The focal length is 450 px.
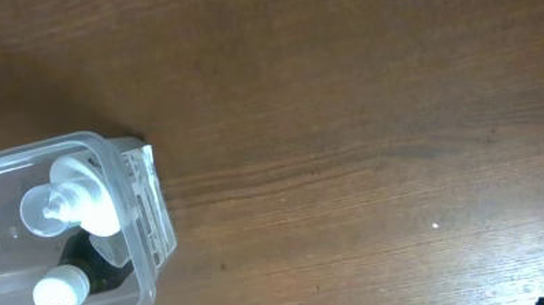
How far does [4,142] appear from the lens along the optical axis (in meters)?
0.405

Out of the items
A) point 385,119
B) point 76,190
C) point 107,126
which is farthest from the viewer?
point 107,126

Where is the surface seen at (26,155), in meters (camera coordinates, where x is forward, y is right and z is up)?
(0.299, -0.163, -0.002)

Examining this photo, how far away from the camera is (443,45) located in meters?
0.356

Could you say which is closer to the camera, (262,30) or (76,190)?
(76,190)

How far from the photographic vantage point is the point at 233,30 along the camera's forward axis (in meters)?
0.372

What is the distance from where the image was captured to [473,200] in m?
0.367

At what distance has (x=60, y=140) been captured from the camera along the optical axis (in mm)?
293

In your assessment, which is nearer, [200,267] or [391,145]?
[391,145]

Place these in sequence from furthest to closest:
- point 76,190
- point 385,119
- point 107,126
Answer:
point 107,126 → point 385,119 → point 76,190

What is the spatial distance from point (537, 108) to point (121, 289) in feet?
1.163

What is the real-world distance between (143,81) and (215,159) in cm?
9.1

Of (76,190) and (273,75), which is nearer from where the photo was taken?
(76,190)

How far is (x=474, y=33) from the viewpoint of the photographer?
0.352m

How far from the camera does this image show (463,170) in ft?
1.198

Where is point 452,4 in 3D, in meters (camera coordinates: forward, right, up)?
(0.351, 0.144, 0.117)

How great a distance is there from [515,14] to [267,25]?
7.74 inches

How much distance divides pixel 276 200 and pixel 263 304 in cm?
9.8

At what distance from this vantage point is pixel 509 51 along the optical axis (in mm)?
351

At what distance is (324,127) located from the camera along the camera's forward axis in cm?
37.3

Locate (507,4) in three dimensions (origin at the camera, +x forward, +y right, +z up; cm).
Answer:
(34.7, 18.6, 11.6)

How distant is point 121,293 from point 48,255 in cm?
13.4

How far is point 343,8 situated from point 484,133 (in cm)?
15.4
